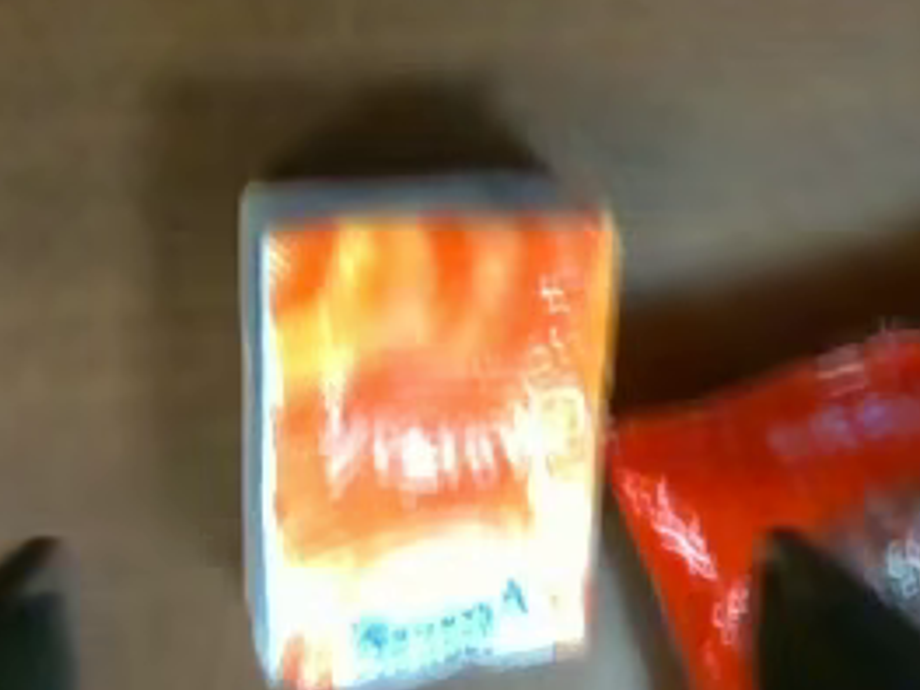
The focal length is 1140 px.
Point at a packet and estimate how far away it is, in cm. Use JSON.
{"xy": [428, 281], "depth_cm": 17.0}
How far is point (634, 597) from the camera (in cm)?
22.0
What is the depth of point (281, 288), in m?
0.166
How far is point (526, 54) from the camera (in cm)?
18.8
